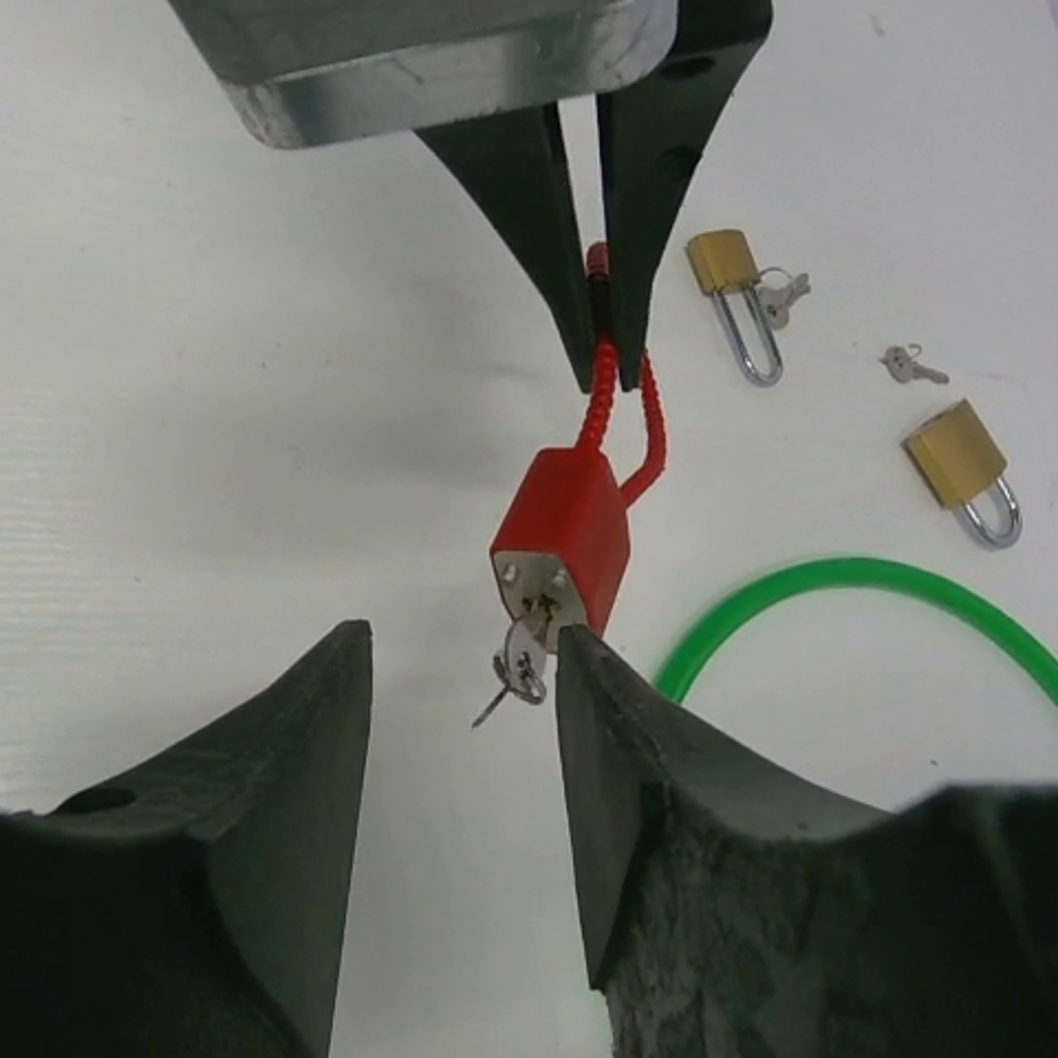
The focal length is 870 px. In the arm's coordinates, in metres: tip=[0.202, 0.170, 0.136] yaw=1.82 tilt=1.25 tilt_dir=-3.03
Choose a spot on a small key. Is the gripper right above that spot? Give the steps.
Small key: at (902, 362)
Spot straight below the gripper: (296, 734)
Gap right in the image ≈ 0.291 m
Gap up in the image ≈ 0.198 m
Image right, in the arm's axes = (cos(yaw), sin(yaw)) = (cos(1.82), sin(1.82)) = (-0.247, 0.969)
Image up, in the arm's axes = (-sin(yaw), cos(yaw)) = (-0.969, -0.247)
Move = gap right × image right + gap up × image up = 0.291 × (-0.247, 0.969) + 0.198 × (-0.969, -0.247) = (-0.264, 0.233) m
Target = tip + move = (0.202, 0.170) + (-0.264, 0.233) = (-0.062, 0.403) m
Length of the move = √((-0.264)² + 0.233²) = 0.352 m
Lined up (within 0.02 m)? 0.352 ≥ 0.02, so no
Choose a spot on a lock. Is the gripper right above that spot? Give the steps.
Lock: at (955, 452)
Spot straight below the gripper: (296, 734)
Gap right in the image ≈ 0.301 m
Gap up in the image ≈ 0.145 m
Image right, in the arm's axes = (cos(yaw), sin(yaw)) = (cos(1.82), sin(1.82)) = (-0.247, 0.969)
Image up, in the arm's axes = (-sin(yaw), cos(yaw)) = (-0.969, -0.247)
Move = gap right × image right + gap up × image up = 0.301 × (-0.247, 0.969) + 0.145 × (-0.969, -0.247) = (-0.215, 0.256) m
Target = tip + move = (0.202, 0.170) + (-0.215, 0.256) = (-0.013, 0.426) m
Length of the move = √((-0.215)² + 0.256²) = 0.334 m
Lined up (within 0.02 m)? 0.334 ≥ 0.02, so no
